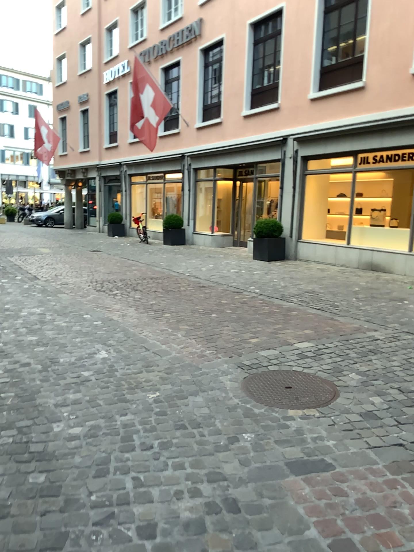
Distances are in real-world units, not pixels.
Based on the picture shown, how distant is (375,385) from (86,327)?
297 cm

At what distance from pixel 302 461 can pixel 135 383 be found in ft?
4.79

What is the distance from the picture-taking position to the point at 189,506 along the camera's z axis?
206cm

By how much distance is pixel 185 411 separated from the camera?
9.91ft

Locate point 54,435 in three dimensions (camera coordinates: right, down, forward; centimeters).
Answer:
(-88, 95, 263)

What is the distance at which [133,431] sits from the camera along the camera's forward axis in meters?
2.72

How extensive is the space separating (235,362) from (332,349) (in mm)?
1000

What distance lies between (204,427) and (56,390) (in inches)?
45.6

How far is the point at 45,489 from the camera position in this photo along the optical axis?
7.00ft

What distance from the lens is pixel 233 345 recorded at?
450 cm

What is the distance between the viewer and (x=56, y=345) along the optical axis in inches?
169

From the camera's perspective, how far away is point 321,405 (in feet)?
10.3

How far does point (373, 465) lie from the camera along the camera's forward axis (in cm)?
242

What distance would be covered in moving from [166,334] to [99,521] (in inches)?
115

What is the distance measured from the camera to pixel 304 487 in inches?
87.5

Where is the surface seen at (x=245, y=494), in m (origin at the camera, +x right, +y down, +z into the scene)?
(0.19, 1.06, 2.17)

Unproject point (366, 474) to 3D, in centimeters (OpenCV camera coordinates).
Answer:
(82, 105, 234)
